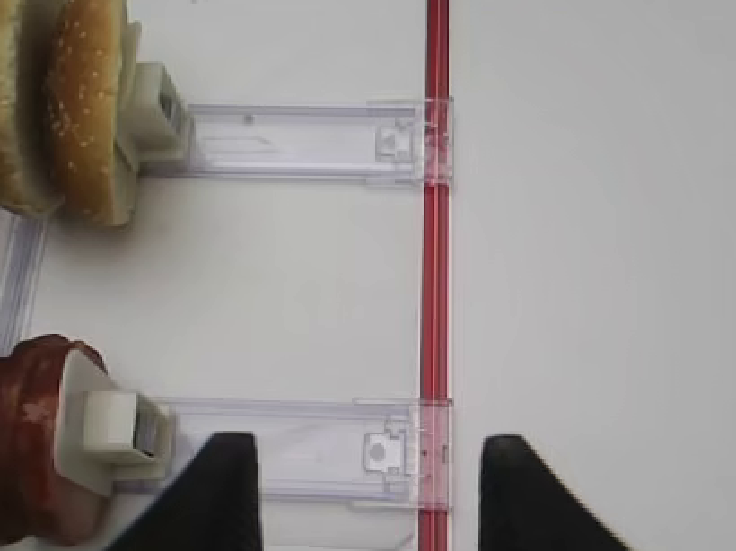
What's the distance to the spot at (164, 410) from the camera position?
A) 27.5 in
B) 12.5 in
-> B
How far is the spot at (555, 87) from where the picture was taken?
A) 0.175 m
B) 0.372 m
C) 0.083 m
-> B
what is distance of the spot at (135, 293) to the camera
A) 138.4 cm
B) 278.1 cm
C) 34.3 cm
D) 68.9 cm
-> C
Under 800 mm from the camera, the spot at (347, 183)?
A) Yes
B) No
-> A
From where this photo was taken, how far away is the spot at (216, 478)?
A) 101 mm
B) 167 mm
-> A
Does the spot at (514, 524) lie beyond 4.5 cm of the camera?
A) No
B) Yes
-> B
